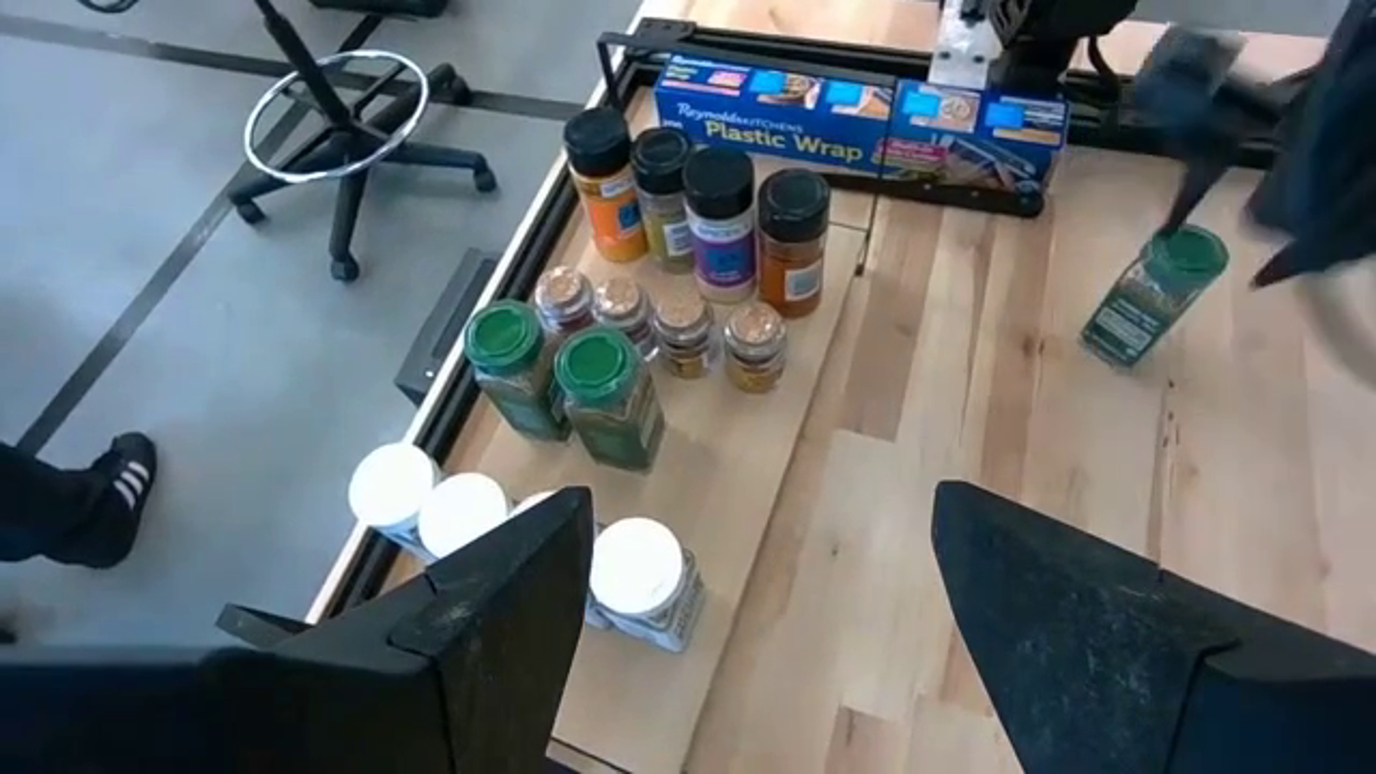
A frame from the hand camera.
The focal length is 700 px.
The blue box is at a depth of 55.3 cm.
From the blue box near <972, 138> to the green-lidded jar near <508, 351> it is 40.8 cm.
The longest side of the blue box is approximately 33.9 cm.
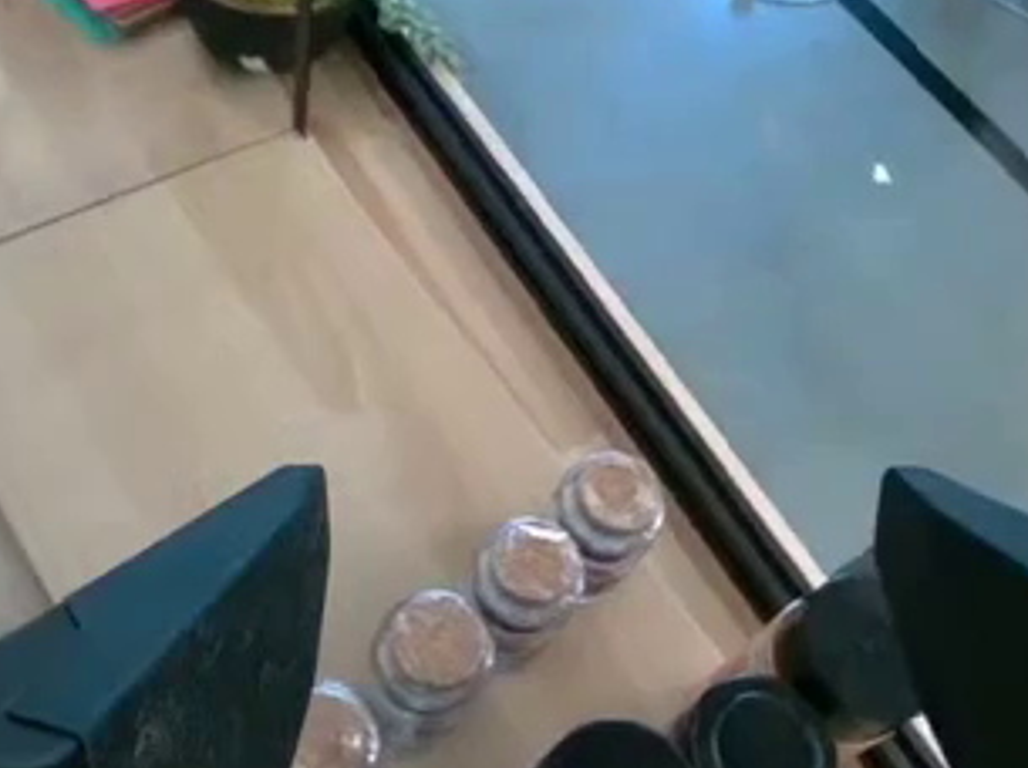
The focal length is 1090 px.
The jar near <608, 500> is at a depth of 38.7 cm.
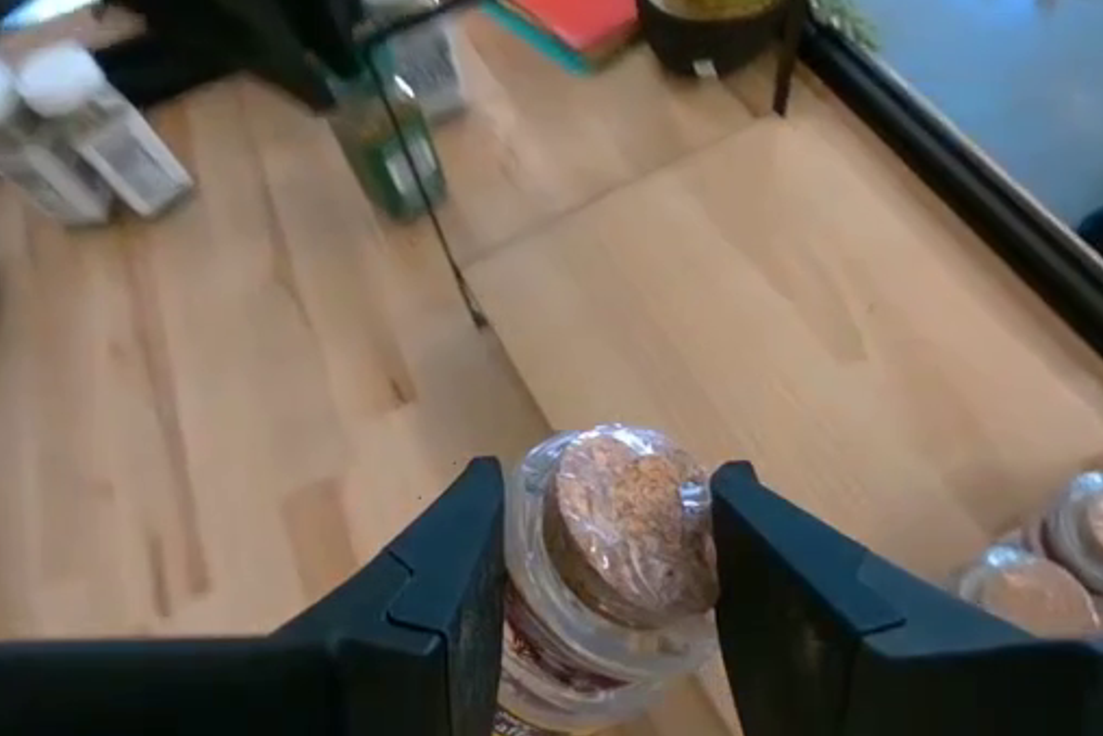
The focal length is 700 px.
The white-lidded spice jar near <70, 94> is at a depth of 39.6 cm.
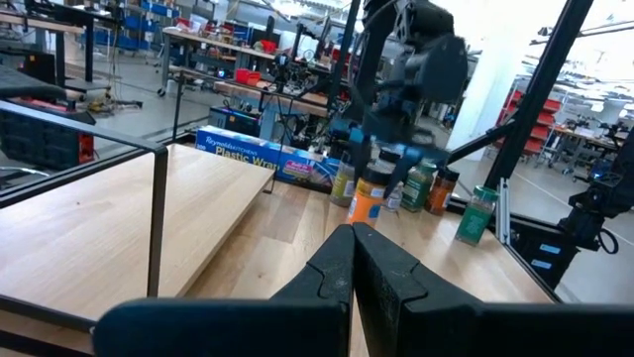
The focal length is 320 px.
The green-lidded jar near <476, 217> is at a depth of 57.8 cm.
